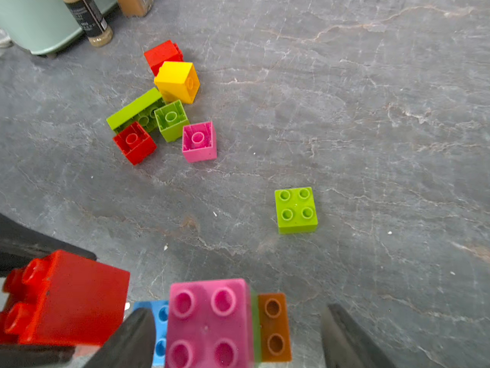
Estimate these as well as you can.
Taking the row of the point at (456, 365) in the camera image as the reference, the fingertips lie above it.
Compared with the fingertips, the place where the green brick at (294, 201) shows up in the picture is higher.
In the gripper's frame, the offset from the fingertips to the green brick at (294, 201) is 47 mm to the right, 31 mm down and 122 mm forward.
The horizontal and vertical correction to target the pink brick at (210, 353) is 10 mm to the left and 7 mm down.
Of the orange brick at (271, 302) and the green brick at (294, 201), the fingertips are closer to the orange brick.
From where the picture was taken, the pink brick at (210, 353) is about 92 mm away.
